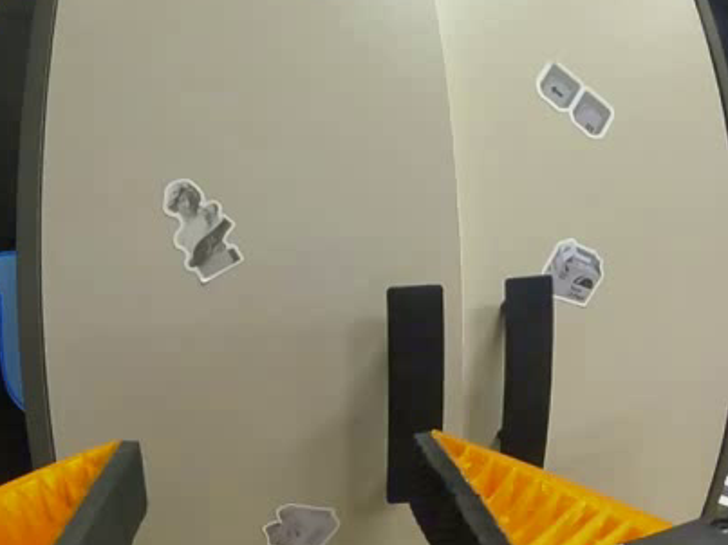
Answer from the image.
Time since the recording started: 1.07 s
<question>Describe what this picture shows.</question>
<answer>A gripper with orange-lined fingers is in front of a beige double-door cabinet with dark handles and several grayscale stickers on its doors.</answer>
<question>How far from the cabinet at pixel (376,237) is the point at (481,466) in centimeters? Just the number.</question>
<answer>18.2</answer>
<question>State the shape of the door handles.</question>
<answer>Long, upright rectangular bars</answer>
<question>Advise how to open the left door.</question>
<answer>Grip its handle and pull gently.</answer>
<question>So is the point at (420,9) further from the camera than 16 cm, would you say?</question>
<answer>Yep.</answer>
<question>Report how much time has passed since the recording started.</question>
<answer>1.07 s have passed since the recording started.</answer>
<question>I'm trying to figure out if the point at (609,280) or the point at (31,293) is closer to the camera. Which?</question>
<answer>point at (31,293)</answer>
